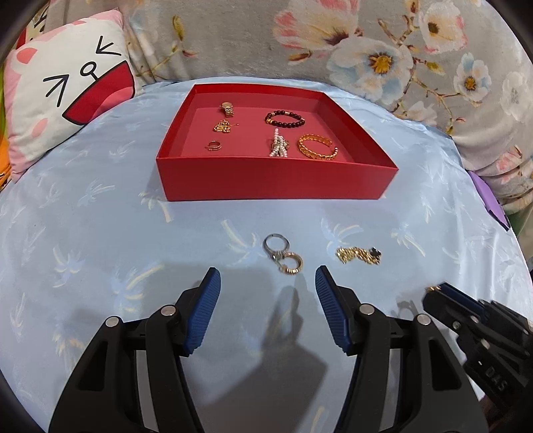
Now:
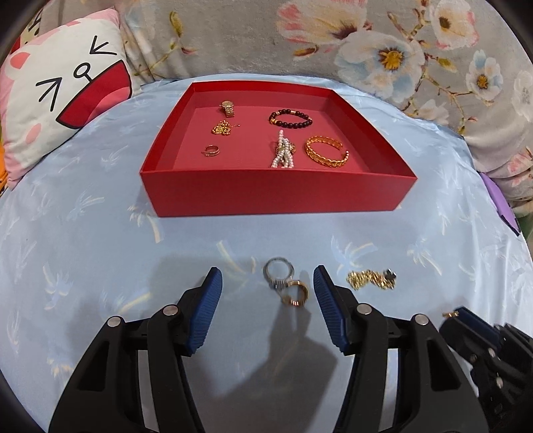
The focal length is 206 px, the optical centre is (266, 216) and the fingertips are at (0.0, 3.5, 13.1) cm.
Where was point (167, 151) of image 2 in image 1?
[176, 143]
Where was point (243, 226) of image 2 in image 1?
[243, 208]
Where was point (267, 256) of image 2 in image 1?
[265, 232]
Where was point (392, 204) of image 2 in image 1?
[377, 193]
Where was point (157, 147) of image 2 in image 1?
[168, 139]
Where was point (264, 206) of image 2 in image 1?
[262, 191]
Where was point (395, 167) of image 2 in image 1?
[379, 161]
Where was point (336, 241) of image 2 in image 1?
[325, 222]
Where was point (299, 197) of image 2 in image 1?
[293, 184]
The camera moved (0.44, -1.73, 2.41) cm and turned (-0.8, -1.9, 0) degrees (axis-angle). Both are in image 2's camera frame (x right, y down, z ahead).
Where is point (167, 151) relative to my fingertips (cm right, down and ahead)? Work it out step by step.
Match in image 1: (176, 143)
Lens distortion: noticeable, but triangulation still works here
With the camera's turn undone = (176, 143) rotated by (0.8, 1.9, 0) degrees = (184, 141)
Disparity in x = 184 - 167 = 17 px
Pixels from centre = 184 - 266 = -82 px
Depth = (focal length · move right - pixels from centre · move ahead) / disparity = (206 · 0.44 - (-82) · 2.41) / 17 = (90.64 - (-197.62)) / 17 = 288.26 / 17 = 17.0 cm
Right of the camera ≈ -9.3 cm
Down from the camera ≈ -6.1 cm
From the fingertips = (right, down, depth) - fingertips = (-9.3, -6.1, 17.0) - (0.0, 3.5, 13.1) = (-9.3, -9.6, 3.9) cm
Would closing now pinch that exact spot? no
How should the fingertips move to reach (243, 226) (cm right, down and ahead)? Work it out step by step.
Match in image 1: (243, 208)
Lens distortion: small
With the camera's turn undone = (243, 208) rotated by (0.8, 1.9, 0) degrees = (250, 205)
Disparity in y = 205 - 226 = -21 px
Pixels from centre = 205 - 216 = -11 px
Depth = (focal length · move down - pixels from centre · move ahead) / disparity = (206 · (-1.73) - (-11) · 2.41) / (-21) = (-356.38 - (-26.51)) / (-21) = -329.87 / (-21) = 15.7 cm
Right of the camera = (x - centre x) · depth / focal length = (243 - 266) · 15.7 / 206 = -1.8 cm
Down from the camera = (y - centre y) · depth / focal length = (226 - 216) · 15.7 / 206 = 0.8 cm
From the fingertips = (right, down, depth) - fingertips = (-1.8, 0.8, 15.7) - (0.0, 3.5, 13.1) = (-1.8, -2.7, 2.6) cm
Would closing now pinch that exact spot? no
